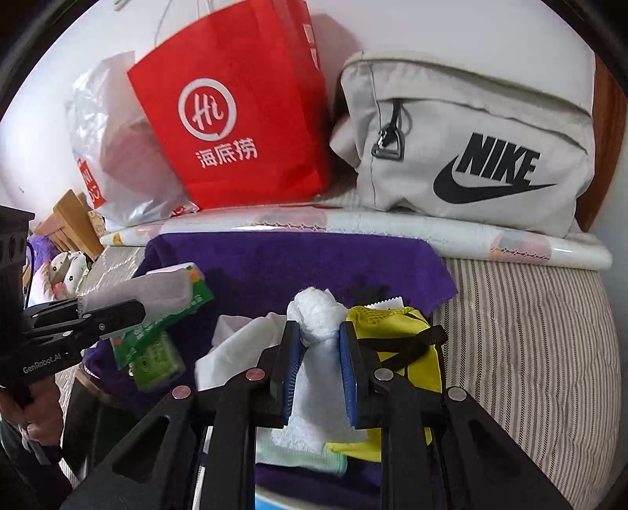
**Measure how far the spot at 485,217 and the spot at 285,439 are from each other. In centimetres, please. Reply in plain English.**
Just about 24.8 cm.

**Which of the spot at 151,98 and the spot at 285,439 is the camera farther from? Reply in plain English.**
It's the spot at 151,98.

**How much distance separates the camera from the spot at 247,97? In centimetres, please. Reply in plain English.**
Maybe 20.4 cm.

